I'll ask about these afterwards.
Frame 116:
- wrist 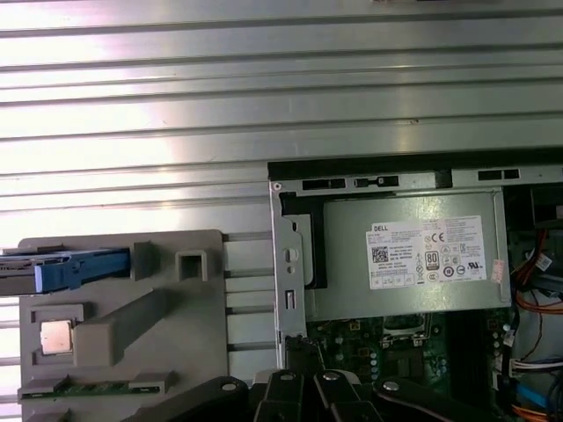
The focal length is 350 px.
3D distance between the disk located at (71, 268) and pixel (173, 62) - 0.25 m.
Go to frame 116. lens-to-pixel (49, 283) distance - 0.22 m.
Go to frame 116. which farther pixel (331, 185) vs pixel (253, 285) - Pixel (253, 285).
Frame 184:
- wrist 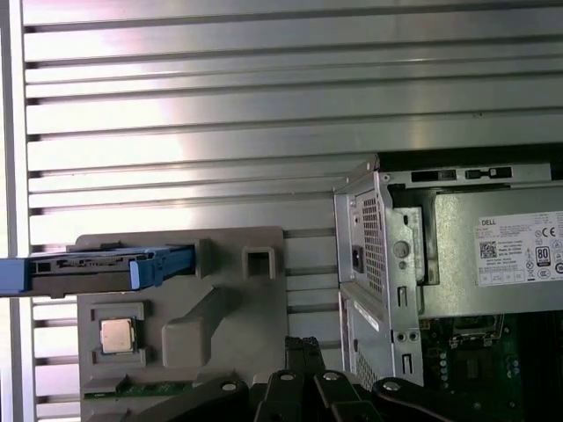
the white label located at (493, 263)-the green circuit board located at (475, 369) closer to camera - The white label.
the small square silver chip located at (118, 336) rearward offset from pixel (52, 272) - 0.13 m.
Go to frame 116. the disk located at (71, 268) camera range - 0.24 m.
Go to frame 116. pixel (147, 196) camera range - 0.38 m.
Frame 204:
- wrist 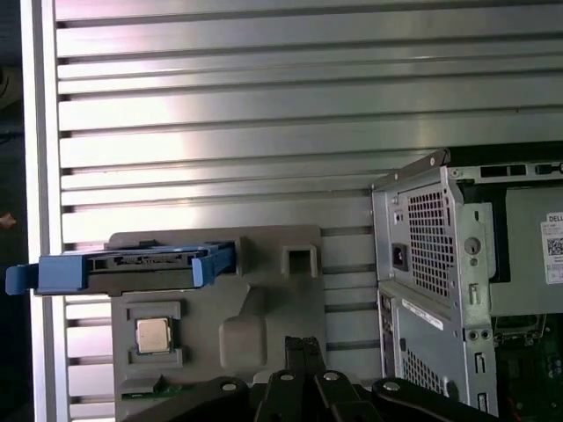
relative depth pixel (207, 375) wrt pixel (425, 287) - 0.08 m.
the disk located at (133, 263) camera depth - 0.21 m.
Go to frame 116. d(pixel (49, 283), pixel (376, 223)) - 0.21 m.
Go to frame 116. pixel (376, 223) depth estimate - 0.22 m.
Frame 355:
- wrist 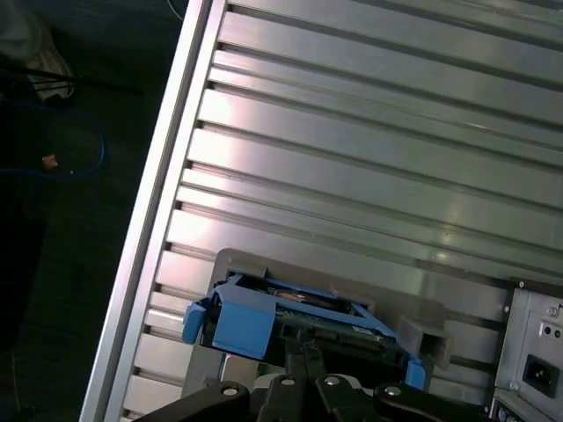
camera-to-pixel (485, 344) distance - 0.32 m.
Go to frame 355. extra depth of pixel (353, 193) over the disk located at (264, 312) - 0.16 m.
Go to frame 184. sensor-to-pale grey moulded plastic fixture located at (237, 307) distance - 0.36 m.
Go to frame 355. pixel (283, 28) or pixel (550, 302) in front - Pixel (550, 302).
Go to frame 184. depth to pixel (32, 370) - 0.36 m.
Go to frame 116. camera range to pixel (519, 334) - 0.36 m.
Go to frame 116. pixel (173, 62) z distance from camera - 0.38 m.
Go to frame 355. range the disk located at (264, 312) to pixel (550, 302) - 0.27 m.
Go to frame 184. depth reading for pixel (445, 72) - 0.38 m.
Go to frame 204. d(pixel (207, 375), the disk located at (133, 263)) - 0.19 m.
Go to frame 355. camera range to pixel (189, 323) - 0.16 m.
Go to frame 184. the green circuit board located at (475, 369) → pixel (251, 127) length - 0.34 m.
